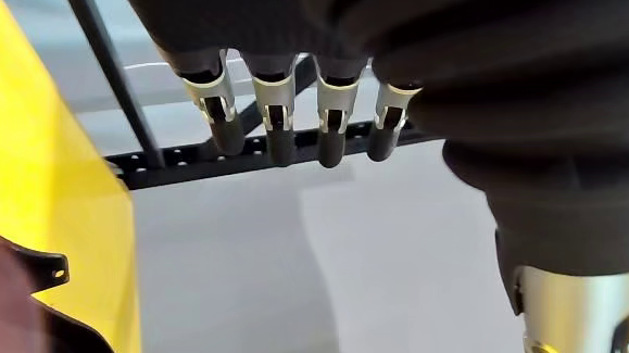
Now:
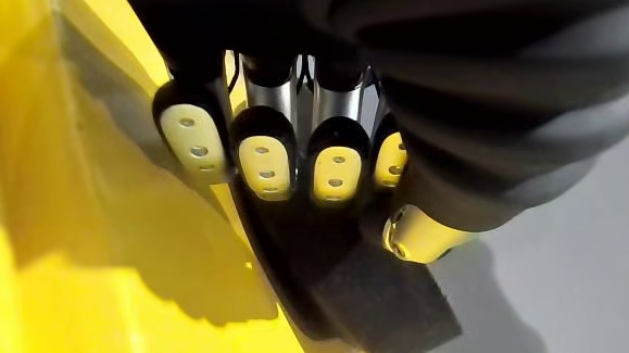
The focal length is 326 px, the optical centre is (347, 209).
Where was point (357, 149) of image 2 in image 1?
moved
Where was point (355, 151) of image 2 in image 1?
moved
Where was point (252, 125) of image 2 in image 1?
moved
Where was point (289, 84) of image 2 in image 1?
on the gripper
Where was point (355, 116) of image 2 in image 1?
moved
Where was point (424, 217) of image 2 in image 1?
moved
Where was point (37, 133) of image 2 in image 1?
out of view
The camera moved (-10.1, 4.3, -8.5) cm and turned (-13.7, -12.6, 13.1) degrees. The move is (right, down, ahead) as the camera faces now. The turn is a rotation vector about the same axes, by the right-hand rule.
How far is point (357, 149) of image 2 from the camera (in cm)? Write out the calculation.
In image 1: it moved, so can't triangulate
Depth by eye ~ 9.6 cm
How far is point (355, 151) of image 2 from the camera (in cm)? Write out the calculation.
In image 1: it moved, so can't triangulate
Depth by eye ~ 9.6 cm
